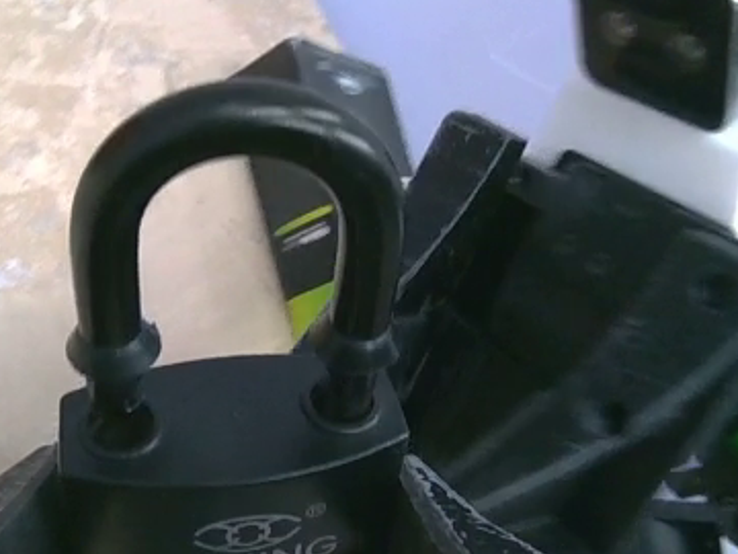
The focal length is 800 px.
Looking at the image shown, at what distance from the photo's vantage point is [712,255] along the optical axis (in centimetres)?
17.4

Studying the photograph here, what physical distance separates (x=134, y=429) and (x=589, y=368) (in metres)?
0.102

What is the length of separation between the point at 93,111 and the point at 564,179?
0.258 metres

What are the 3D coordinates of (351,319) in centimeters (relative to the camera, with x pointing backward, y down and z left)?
(-11.1, 0.6, 0.3)

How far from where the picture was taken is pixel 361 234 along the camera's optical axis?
10.3 centimetres

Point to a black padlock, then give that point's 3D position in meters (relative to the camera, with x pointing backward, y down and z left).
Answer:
[232,475], at (-0.114, 0.029, 0.020)

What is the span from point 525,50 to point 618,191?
456 mm

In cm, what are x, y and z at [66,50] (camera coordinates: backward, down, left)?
(-37.7, -10.9, 14.5)

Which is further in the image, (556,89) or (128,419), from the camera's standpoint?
(556,89)

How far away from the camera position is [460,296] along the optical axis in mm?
215

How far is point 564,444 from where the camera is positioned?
0.552ft

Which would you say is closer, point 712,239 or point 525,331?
point 712,239

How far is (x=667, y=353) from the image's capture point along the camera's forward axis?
6.71 inches

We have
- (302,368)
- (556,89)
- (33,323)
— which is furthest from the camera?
(556,89)

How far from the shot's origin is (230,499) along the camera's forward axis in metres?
0.114

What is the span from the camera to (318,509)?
121mm

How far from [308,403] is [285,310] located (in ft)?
1.069

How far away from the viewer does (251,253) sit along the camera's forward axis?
0.440 meters
